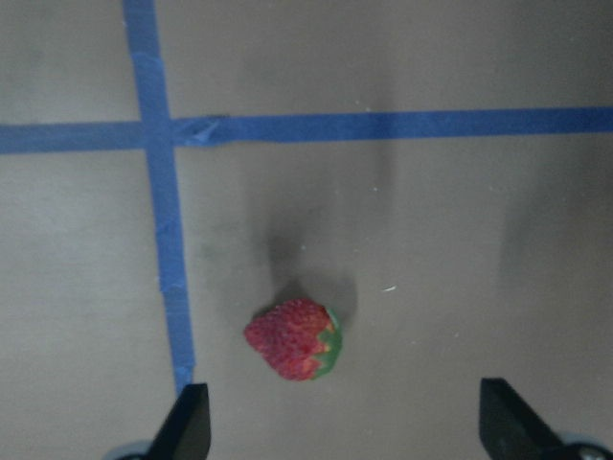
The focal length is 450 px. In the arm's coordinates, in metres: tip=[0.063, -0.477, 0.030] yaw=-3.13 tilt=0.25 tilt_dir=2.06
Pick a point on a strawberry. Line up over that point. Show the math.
Strawberry: pixel (294, 335)
Where the gripper would land: (335, 370)
Error right in the picture ≈ -0.016 m
Error up in the picture ≈ 0.016 m
Picture right, in the arm's axes = (cos(yaw), sin(yaw)) = (cos(-3.13), sin(-3.13)) = (-1.000, -0.012)
Picture up, in the arm's axes = (-sin(yaw), cos(yaw)) = (0.012, -1.000)
Move = error right * picture right + error up * picture up = -0.016 * (-1.000, -0.012) + 0.016 * (0.012, -1.000) = (0.016, -0.016) m
Target = tip + move = (0.063, -0.477) + (0.016, -0.016) = (0.079, -0.493) m
Distance to move = sqrt(0.016^2 + (-0.016)^2) = 0.023 m
Lined up before moving (within 0.02 m)? 0.023 >= 0.02, so no
